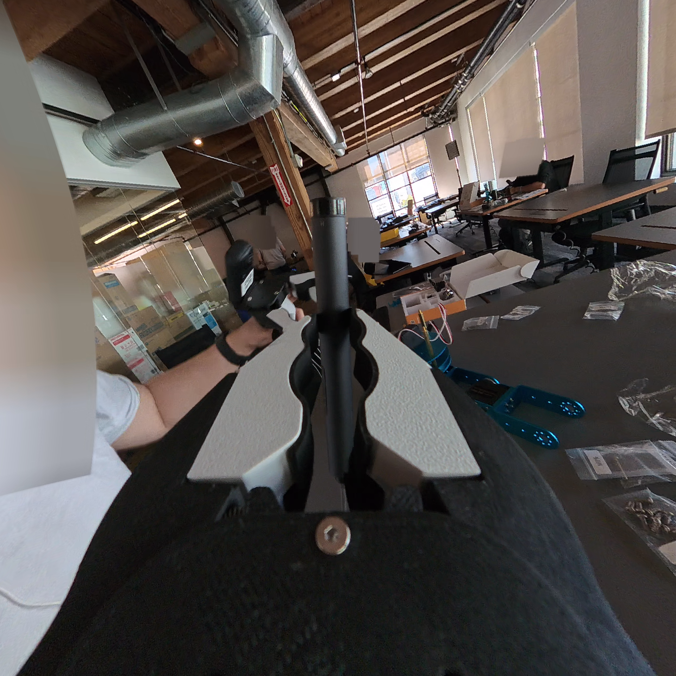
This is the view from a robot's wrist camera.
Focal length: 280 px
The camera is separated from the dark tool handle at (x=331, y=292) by 13.3 cm.
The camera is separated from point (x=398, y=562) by 4.7 cm.
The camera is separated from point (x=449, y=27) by 408.9 cm.
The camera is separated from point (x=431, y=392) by 8.5 cm.
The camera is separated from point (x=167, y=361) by 230.3 cm.
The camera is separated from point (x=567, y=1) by 381.6 cm.
